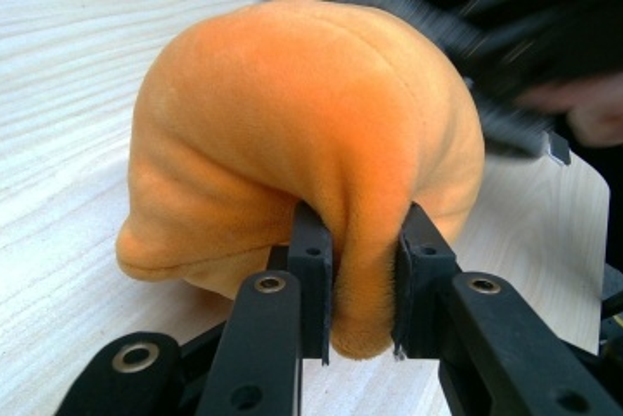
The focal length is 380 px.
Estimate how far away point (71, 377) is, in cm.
12.5
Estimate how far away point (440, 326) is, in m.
0.077
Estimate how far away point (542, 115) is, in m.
0.199
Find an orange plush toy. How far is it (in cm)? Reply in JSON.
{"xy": [303, 104], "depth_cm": 7.7}
